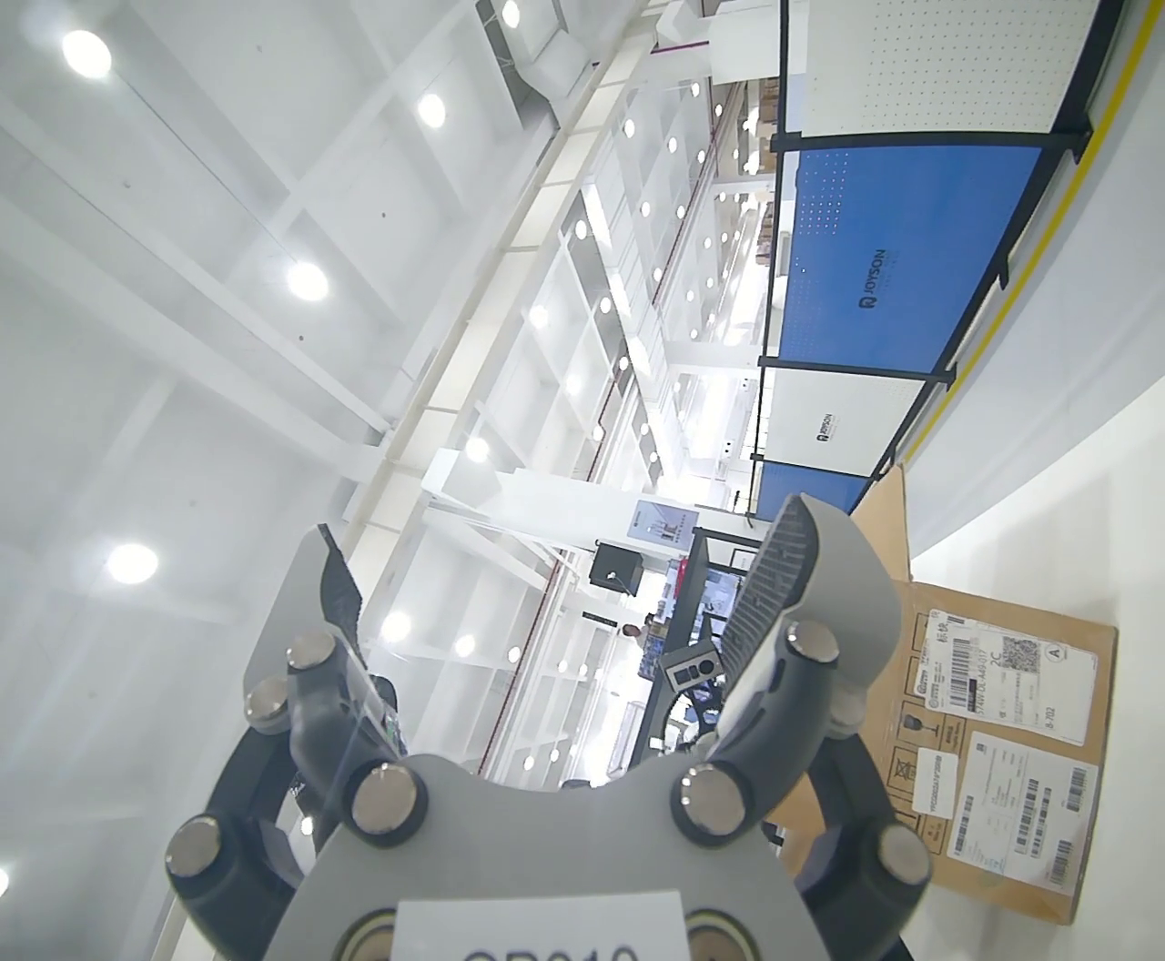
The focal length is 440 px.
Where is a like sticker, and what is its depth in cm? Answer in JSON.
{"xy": [541, 929], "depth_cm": 4.9}
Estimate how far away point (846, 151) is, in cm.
182.0
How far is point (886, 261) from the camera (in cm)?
221.6
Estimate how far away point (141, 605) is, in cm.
346.7
